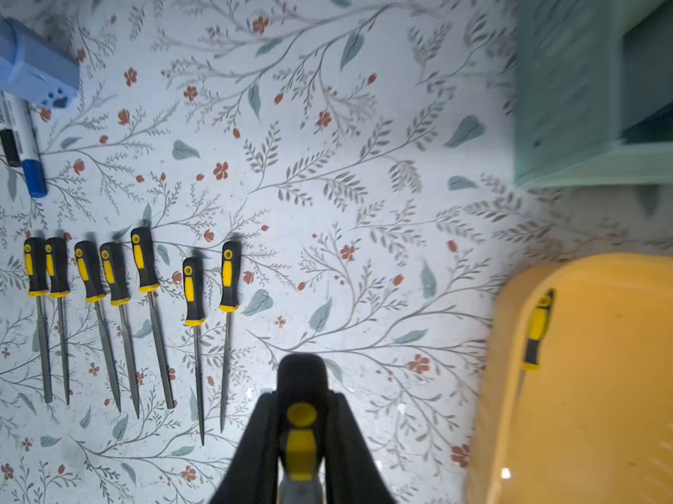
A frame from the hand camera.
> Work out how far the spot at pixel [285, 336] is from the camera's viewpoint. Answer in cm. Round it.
26 cm
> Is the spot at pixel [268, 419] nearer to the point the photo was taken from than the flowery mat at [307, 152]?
Yes
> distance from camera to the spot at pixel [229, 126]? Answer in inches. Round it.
11 in
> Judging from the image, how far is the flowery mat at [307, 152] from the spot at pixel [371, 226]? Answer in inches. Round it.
3 in
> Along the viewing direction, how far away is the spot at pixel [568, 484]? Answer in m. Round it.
0.24 m
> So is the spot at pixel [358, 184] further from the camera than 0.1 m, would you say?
Yes
